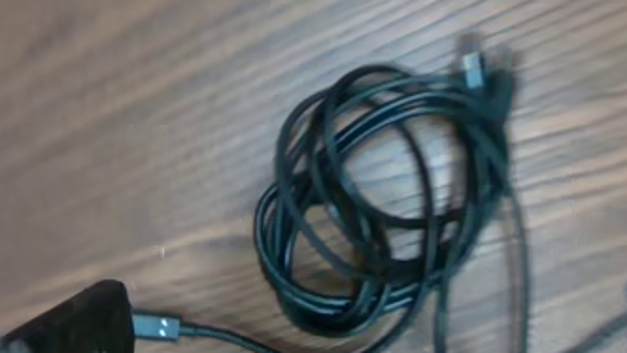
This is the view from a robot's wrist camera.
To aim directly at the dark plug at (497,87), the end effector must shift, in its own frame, down.
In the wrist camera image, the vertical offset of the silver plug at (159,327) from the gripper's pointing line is 13.7 cm down.
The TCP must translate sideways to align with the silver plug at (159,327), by 10.3 cm left.
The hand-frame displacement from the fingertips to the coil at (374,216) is 0.8 cm left, 9.7 cm down and 15.7 cm forward.
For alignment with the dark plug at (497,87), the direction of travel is right.
